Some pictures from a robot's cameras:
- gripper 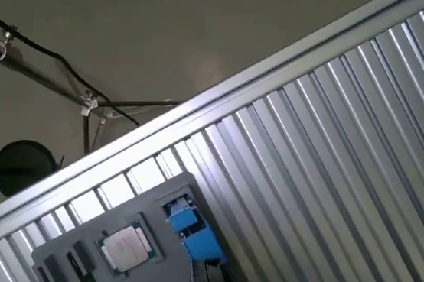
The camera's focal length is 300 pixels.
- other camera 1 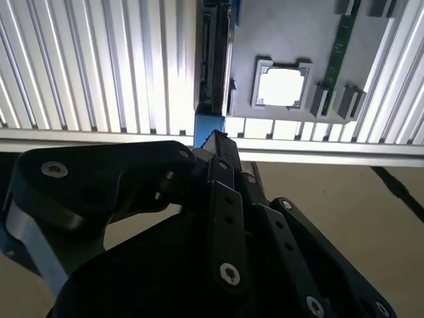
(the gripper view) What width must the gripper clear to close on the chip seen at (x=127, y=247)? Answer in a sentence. The chip seen at (x=127, y=247) is approximately 5.0 centimeters in width.
